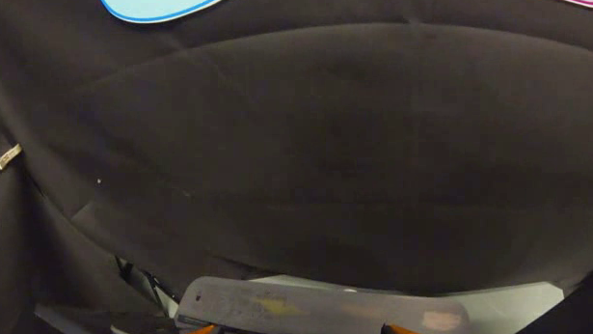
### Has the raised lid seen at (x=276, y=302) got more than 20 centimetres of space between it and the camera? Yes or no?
Yes

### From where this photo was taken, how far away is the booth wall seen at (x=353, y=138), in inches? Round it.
Roughly 18 inches

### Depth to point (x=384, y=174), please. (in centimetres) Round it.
Roughly 50 centimetres

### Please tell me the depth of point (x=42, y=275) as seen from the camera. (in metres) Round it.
Roughly 0.62 metres

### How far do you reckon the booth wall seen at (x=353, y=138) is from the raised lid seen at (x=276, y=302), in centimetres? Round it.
Roughly 29 centimetres

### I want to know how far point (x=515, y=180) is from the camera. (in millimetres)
Roughly 443 millimetres

